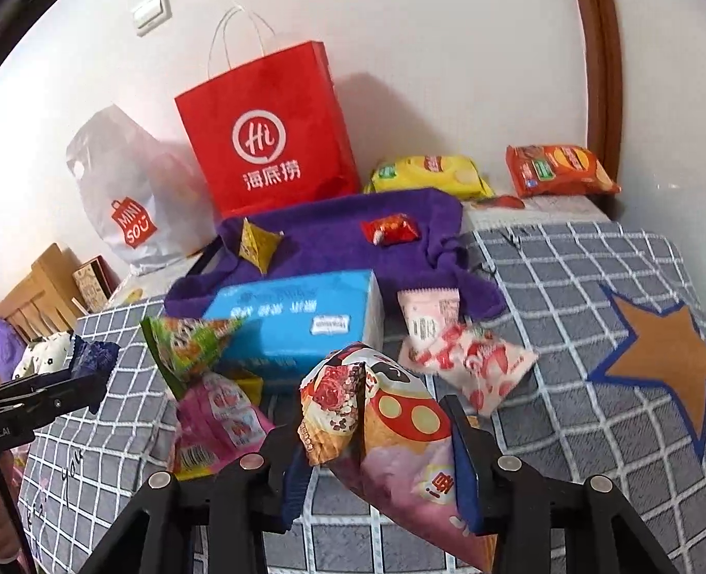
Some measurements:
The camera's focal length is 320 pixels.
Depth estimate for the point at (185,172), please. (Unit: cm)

48.2 centimetres

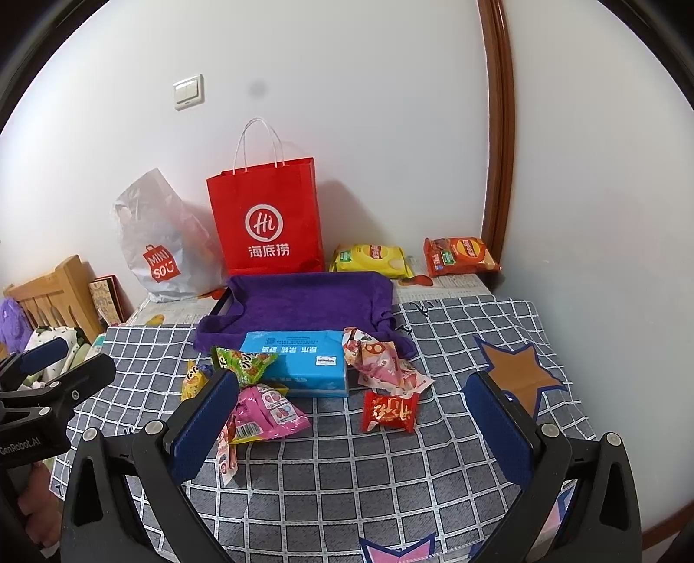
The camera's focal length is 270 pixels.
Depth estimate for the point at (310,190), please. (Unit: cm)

48.9 centimetres

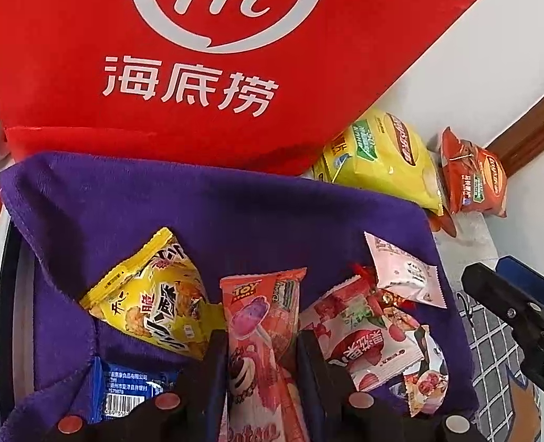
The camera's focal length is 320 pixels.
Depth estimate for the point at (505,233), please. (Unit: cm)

51.9 centimetres

